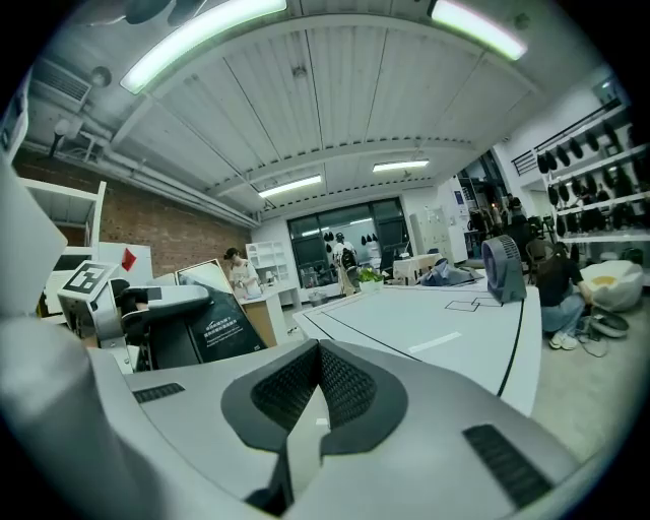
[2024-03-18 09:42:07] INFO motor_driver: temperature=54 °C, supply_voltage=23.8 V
Range to the table at (x=446, y=325)? Answer in feet. Number only. Answer: 1.0
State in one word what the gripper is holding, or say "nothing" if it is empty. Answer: Nothing
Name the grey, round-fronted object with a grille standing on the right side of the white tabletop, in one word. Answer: Fan
What depth does the camera see the spot at pixel (x=343, y=211) at? Answer in feet. Number only. Answer: 15.0
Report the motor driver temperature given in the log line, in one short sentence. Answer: The motor driver temperature is 54 °C.
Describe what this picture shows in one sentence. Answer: A wide fisheye view from a gripper shows a bright workshop or office with a large white table, shelves of dark items, a brick wall and several people in the background.
